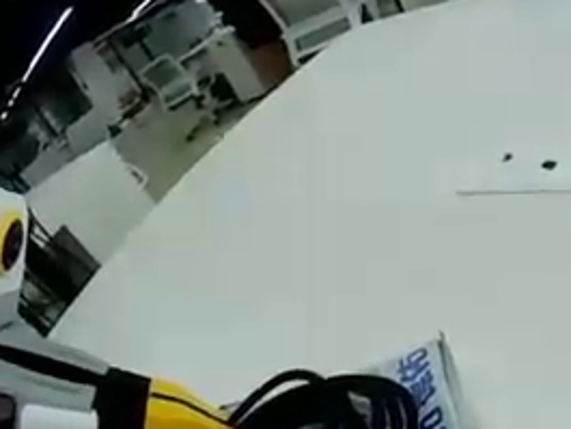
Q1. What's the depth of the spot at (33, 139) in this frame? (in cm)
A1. 473.9 cm or so.

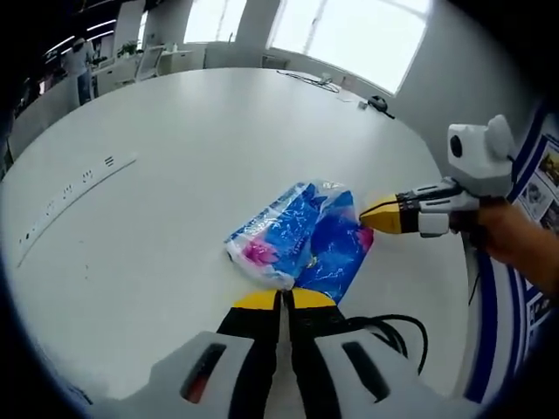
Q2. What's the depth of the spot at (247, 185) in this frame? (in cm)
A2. 20.7 cm or so.

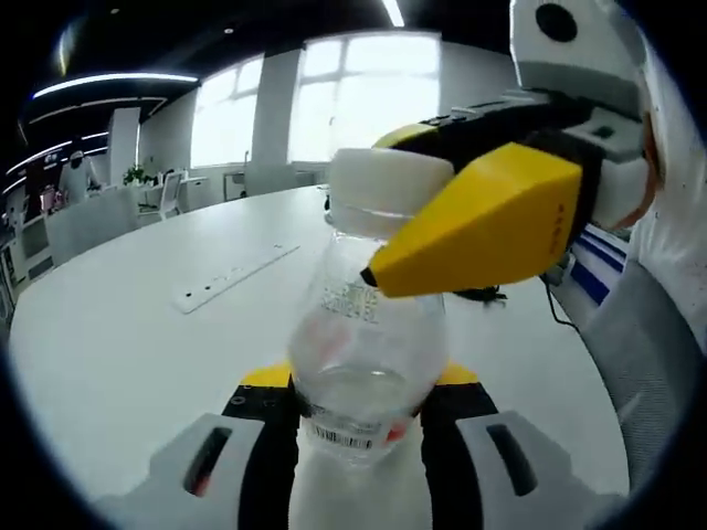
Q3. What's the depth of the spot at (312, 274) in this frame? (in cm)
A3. 37.6 cm or so.

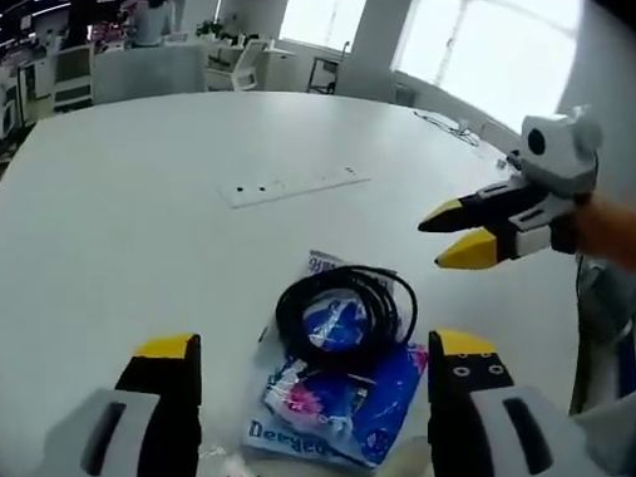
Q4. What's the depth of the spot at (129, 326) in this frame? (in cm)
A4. 18.6 cm or so.

